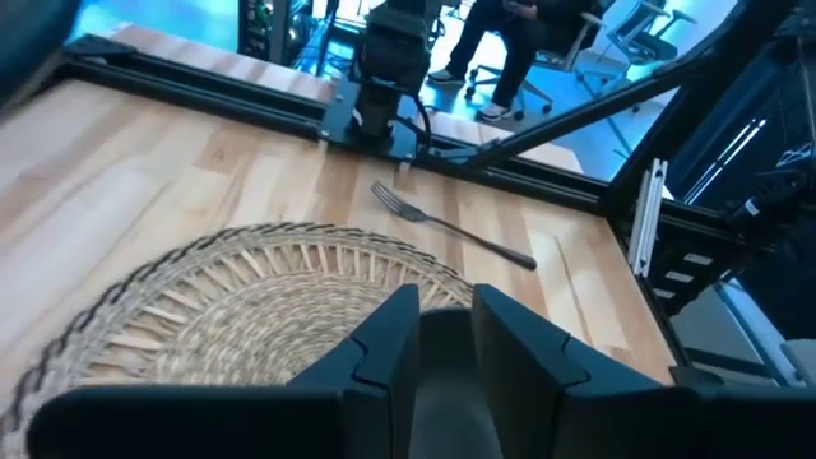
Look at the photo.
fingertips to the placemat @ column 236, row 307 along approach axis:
192 mm
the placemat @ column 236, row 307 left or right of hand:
Left
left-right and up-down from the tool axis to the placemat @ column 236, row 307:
Left: 150 mm / down: 113 mm
